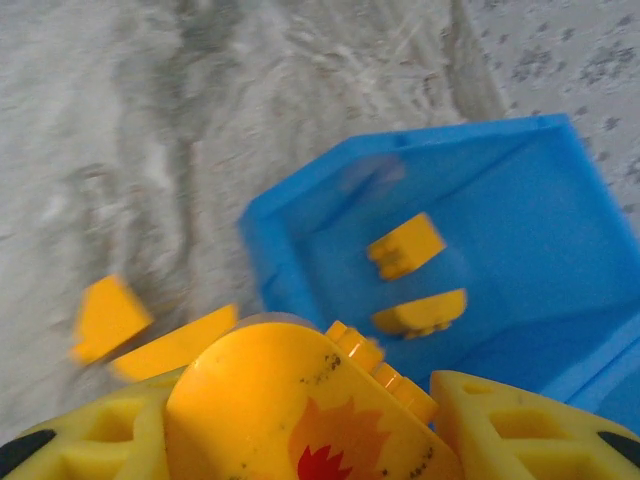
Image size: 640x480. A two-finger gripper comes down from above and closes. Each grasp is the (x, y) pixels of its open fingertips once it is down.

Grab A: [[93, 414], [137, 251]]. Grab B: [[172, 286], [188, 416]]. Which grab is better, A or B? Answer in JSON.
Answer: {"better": "A", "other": "slips"}

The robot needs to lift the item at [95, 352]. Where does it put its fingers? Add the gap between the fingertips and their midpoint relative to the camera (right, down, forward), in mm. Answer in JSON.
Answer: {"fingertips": [[97, 260], [128, 390]], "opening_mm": 72, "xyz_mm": [-111, 44, 206]}

